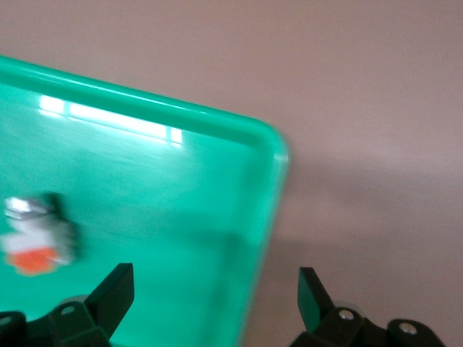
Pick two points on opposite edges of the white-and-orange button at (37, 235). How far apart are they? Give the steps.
Physical size ≈ 6.1 cm
Endpoints: (34, 198), (40, 272)
Apparent size = √((40 − 34)² + (272 − 198)²) = 74 px
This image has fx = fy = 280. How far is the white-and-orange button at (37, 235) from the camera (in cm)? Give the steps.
Distance = focal length × physical size / apparent size = 280 × 6.1 / 74 = 23.1 cm
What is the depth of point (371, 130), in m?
0.242
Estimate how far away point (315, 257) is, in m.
0.256
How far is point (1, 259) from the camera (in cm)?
25.6
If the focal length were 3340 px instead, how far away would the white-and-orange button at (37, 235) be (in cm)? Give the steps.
Distance = focal length × physical size / apparent size = 3340 × 6.1 / 74 = 275.3 cm
